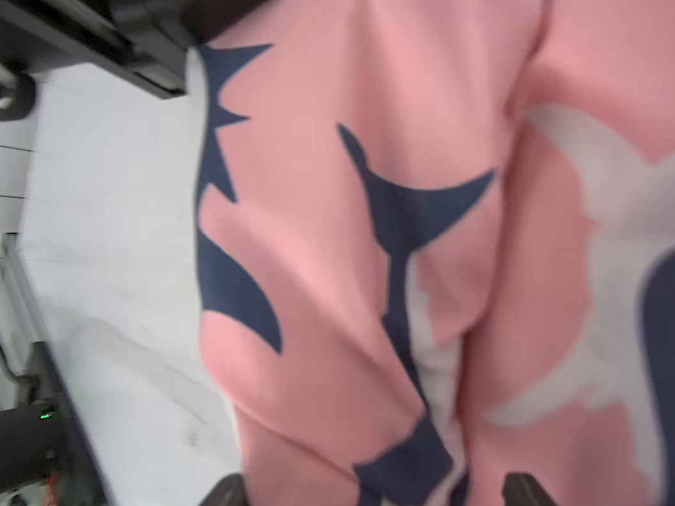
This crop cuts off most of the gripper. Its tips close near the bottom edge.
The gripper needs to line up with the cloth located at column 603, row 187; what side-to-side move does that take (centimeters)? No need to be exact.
6 cm right to line up with the cloth located at column 603, row 187.
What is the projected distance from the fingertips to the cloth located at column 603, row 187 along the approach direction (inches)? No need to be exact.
About 2 in along the axis.
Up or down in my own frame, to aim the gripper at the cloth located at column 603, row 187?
In gripper coordinates, pointing straight at the cloth located at column 603, row 187 requires the gripper to move up.
